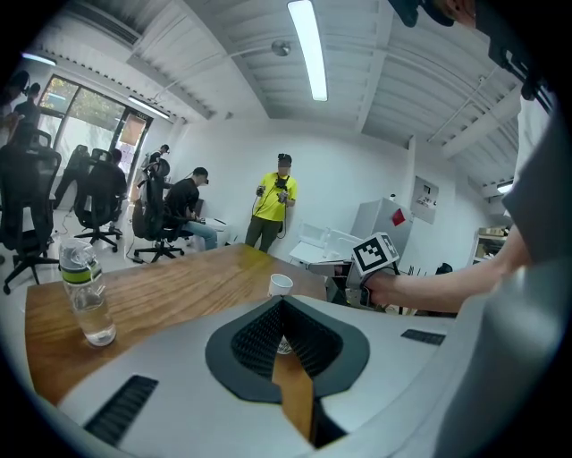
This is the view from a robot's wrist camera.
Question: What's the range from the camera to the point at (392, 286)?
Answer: I'd say 0.207 m.

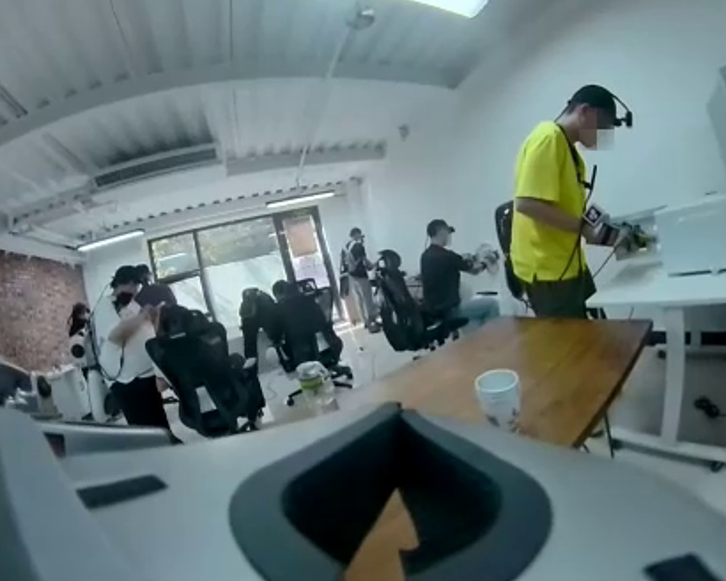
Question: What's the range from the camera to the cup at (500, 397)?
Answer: I'd say 0.392 m.

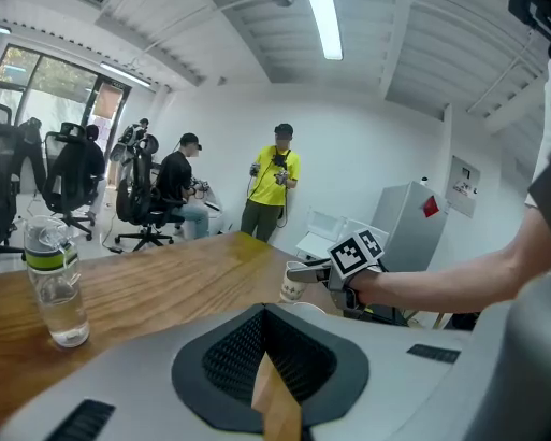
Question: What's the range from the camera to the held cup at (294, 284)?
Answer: I'd say 0.365 m.

